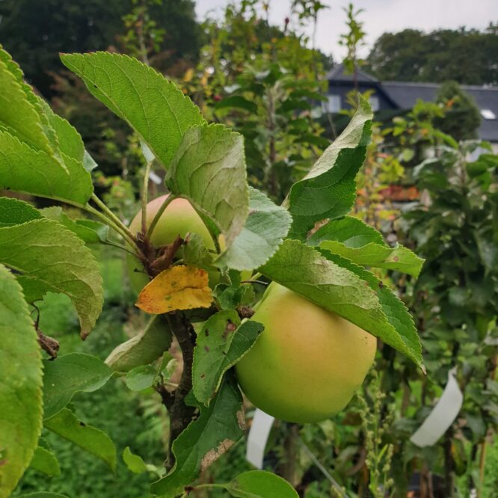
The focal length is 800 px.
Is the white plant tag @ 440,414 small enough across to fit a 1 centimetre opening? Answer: No.
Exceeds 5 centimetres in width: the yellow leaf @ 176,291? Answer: No.
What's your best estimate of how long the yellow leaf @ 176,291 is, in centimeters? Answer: 3.9 centimetres.
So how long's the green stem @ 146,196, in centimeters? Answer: 4.2 centimetres.
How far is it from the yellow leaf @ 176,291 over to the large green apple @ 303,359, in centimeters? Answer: 8.3 centimetres.
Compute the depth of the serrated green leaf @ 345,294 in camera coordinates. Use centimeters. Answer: 41.1 centimetres.
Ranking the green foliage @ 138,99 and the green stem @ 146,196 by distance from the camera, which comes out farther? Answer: The green stem.
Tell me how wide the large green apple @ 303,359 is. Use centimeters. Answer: 7.2 centimetres.
